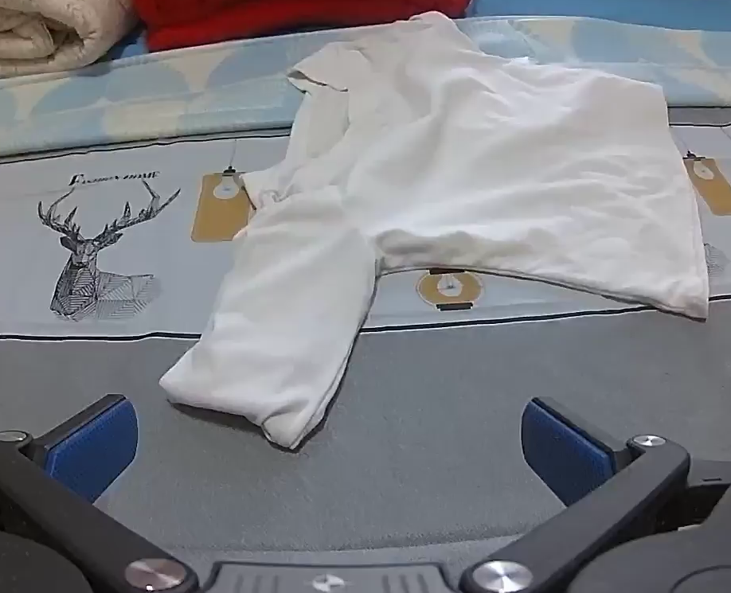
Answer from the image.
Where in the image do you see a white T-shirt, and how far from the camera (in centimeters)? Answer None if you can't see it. (476,172), 70.8 cm
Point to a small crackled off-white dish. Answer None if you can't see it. None
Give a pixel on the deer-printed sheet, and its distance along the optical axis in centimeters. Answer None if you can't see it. (30,236), 66.4 cm
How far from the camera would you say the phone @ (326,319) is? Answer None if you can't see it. None
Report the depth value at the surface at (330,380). Maybe 52.1 cm.
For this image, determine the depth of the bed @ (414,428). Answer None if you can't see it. I'd estimate 49.9 cm.
